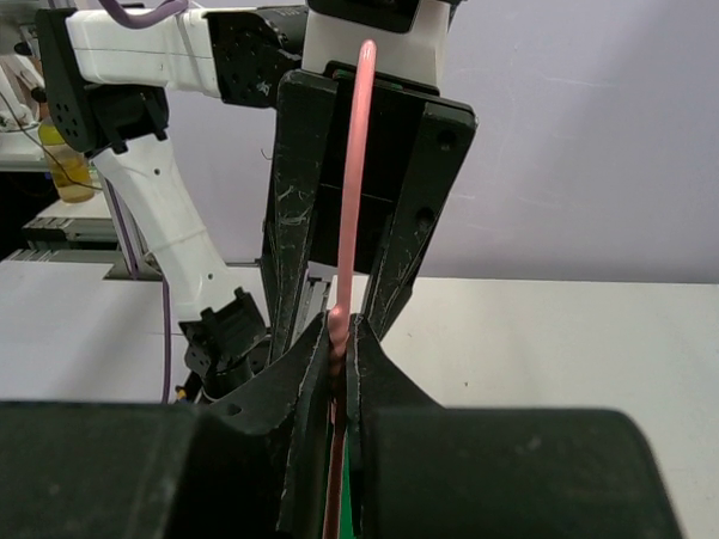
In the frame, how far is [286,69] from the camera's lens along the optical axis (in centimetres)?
27.6

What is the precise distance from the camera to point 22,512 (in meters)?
0.030

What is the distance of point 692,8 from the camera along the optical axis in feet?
2.021

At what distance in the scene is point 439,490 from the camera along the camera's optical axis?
0.033m

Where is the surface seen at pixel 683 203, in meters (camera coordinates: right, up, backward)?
(0.530, 0.107, -0.756)

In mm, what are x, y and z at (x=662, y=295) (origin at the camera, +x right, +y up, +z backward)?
(502, -44, -768)

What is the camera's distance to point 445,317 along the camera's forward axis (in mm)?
736

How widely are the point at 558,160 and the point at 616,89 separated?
12.5 centimetres

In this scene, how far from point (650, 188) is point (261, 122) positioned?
631mm

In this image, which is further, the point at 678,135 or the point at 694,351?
the point at 678,135

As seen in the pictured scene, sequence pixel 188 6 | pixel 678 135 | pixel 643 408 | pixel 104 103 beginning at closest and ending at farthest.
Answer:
pixel 188 6 < pixel 104 103 < pixel 643 408 < pixel 678 135

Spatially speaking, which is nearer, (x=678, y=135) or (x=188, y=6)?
(x=188, y=6)

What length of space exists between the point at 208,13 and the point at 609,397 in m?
0.603

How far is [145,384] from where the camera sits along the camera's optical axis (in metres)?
0.627

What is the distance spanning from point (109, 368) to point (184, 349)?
0.103 meters

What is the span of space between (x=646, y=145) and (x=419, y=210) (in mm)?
685

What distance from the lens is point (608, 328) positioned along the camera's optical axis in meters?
0.704

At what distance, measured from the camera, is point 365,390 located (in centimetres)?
8.8

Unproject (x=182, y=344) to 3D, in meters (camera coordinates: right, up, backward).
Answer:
(-0.264, -0.112, -0.696)

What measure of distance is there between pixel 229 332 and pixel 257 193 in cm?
34.8

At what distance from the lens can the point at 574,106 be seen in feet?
2.272

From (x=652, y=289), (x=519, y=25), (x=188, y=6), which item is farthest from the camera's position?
(x=652, y=289)

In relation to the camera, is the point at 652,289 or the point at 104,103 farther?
the point at 652,289
